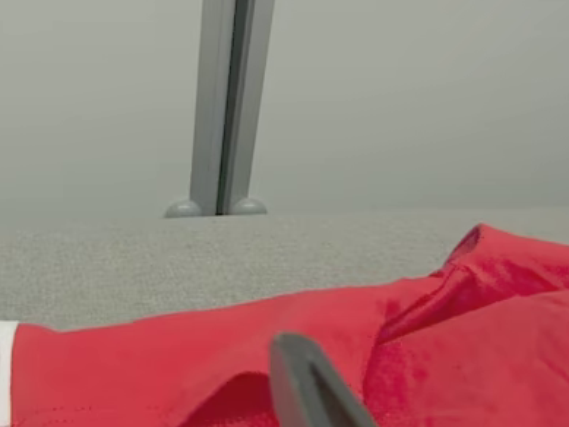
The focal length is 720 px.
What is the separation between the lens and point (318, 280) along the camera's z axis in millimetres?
379

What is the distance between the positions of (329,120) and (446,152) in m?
0.137

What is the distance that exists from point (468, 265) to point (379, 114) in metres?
0.491

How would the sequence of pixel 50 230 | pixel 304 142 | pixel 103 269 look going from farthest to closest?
pixel 304 142
pixel 50 230
pixel 103 269

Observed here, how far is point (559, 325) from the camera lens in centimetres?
21.6

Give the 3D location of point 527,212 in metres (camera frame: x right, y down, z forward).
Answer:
(0.155, 0.002, 0.501)

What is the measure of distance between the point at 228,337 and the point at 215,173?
518 mm

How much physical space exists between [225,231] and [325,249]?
60mm

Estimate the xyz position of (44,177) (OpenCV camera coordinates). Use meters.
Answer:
(-0.232, -0.036, 0.682)

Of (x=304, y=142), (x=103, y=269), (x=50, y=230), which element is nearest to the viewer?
(x=103, y=269)

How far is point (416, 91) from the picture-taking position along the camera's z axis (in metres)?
0.758

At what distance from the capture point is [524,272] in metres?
0.281

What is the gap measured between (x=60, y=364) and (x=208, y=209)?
53.8 centimetres

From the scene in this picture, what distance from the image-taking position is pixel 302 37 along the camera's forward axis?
70.1 centimetres

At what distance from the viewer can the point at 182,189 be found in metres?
0.732

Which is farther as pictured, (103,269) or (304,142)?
(304,142)

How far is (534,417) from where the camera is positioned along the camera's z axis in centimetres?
19.3

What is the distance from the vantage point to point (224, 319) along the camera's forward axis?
0.243 meters

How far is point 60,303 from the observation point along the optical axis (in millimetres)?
336

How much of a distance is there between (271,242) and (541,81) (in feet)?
1.555

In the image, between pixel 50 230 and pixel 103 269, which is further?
pixel 50 230

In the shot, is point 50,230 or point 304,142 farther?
point 304,142

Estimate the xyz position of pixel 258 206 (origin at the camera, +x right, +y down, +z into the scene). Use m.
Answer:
(-0.028, -0.006, 0.764)
